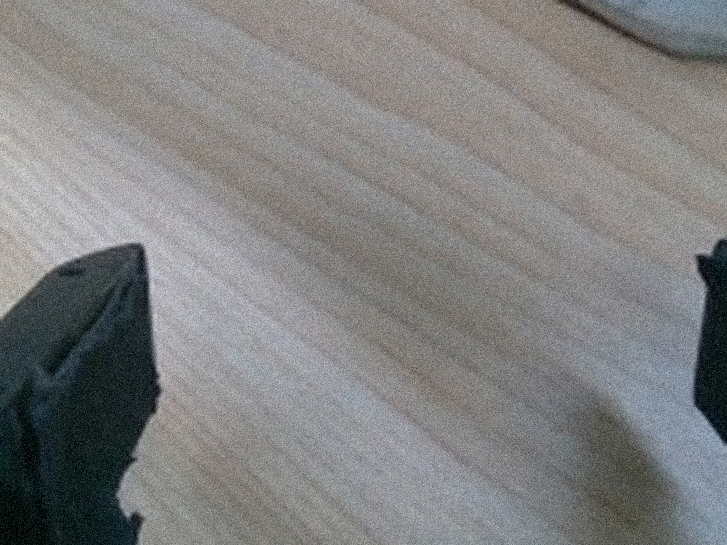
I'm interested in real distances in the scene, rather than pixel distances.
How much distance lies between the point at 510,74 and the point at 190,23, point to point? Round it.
0.06 m
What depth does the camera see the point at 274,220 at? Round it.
0.13 m
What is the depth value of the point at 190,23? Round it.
0.15 m
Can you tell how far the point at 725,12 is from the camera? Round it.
0.13 m
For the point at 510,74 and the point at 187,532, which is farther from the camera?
The point at 510,74
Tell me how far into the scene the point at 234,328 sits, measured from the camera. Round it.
0.12 m
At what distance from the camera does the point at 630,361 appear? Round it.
0.12 m
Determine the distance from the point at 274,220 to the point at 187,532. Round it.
0.05 m
